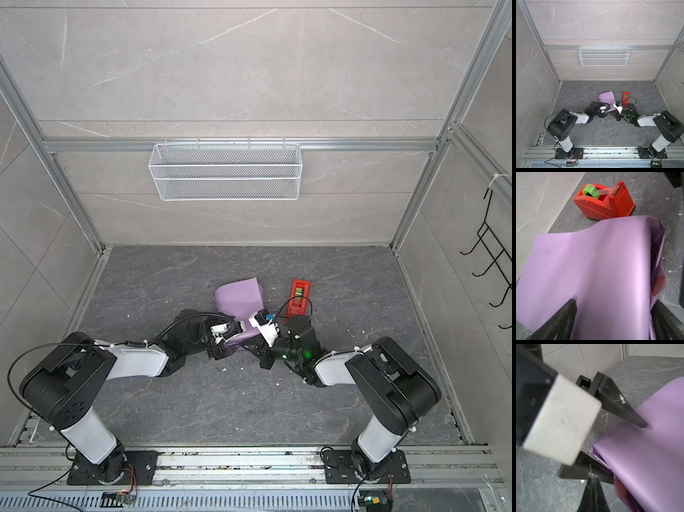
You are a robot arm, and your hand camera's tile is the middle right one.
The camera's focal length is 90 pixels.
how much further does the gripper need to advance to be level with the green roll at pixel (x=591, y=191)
approximately 0.195 m
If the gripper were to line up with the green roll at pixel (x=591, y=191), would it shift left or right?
left
